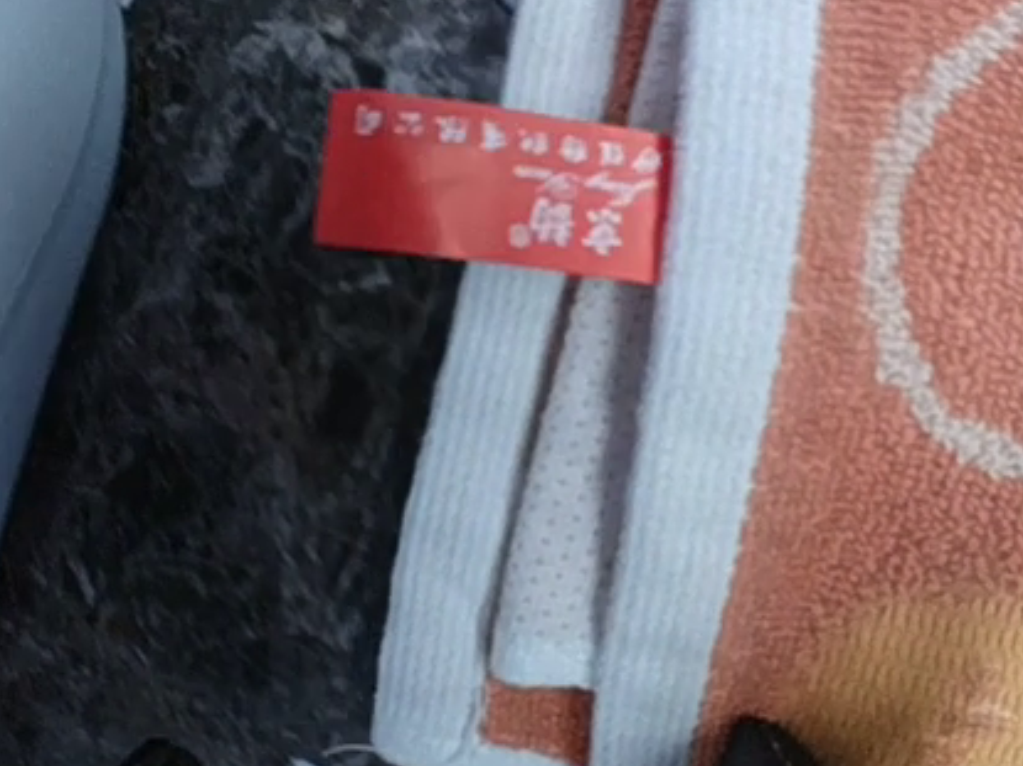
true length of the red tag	3 centimetres.
